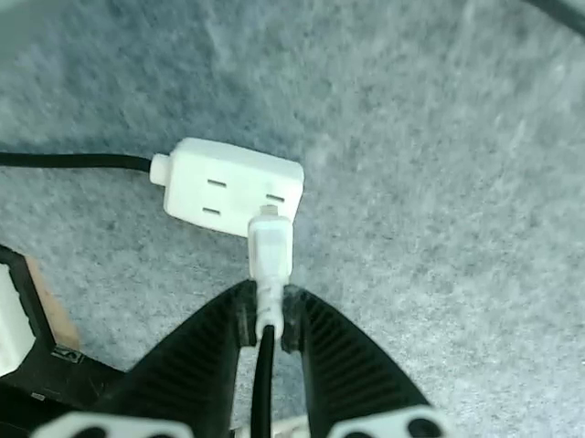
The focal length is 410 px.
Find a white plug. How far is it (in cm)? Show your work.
Position in the image: (218, 182)
Endpoints: (151, 168), (297, 207)
Size in the image = sqrt((297 - 151)^2 + (207 - 168)^2) = 151 px
True size: about 5.7 cm
Depth = focal length * true size / size in the image = 410 * 5.7 / 151 = 15.5 cm
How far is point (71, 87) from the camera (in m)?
0.15
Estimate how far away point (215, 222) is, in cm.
15.6
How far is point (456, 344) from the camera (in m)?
0.22
